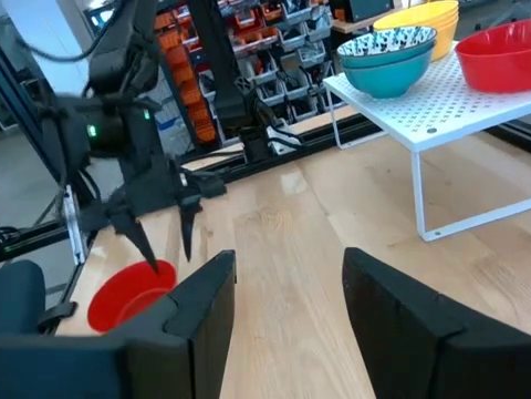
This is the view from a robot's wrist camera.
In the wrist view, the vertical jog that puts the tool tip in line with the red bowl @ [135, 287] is 231 mm down.
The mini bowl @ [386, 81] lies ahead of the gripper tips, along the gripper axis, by 366 mm.
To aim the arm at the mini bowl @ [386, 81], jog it 154 mm to the right and 40 mm up.
